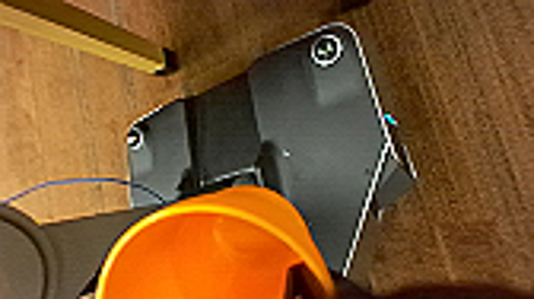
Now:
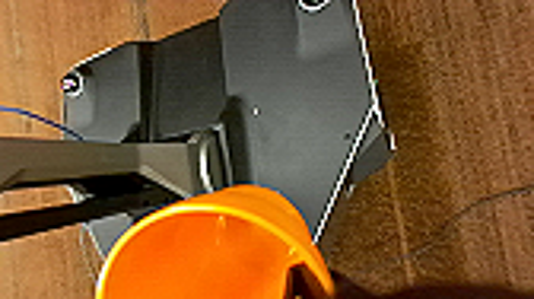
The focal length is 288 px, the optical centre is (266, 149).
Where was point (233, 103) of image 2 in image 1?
[267, 147]
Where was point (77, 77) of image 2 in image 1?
[138, 134]
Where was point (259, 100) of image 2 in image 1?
[287, 143]
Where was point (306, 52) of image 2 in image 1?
[323, 100]
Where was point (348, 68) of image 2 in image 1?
[361, 111]
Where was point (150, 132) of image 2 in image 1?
[200, 176]
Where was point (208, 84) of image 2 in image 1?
[243, 131]
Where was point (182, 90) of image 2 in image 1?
[223, 137]
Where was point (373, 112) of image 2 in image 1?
[387, 149]
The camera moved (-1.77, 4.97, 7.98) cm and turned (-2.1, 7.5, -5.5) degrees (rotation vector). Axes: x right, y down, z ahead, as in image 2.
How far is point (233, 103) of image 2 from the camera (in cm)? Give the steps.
Match in image 1: (267, 147)
Lens distortion: small
Without the rotation = (267, 147) rotated by (2.1, -7.5, 5.5) degrees = (230, 135)
Shift in y = 135 - 103 = 32 px
Pixels from centre = 135 - 149 = -14 px
Depth = (focal length * move down - pixels from centre * move ahead) / shift = (288 * 4.97 - (-14) * 7.98) / 32 = (1431.36 - (-111.72)) / 32 = 1543.08 / 32 = 48.2 cm
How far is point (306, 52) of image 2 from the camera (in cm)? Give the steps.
Match in image 1: (323, 100)
Lens distortion: small
Without the rotation = (323, 100) rotated by (2.1, -7.5, 5.5) degrees = (290, 94)
Shift in y = 94 - 52 = 42 px
Pixels from centre = 94 - 149 = -55 px
Depth = (focal length * move down - pixels from centre * move ahead) / shift = (288 * 4.97 - (-55) * 7.98) / 42 = (1431.36 - (-438.9)) / 42 = 1870.26 / 42 = 44.5 cm
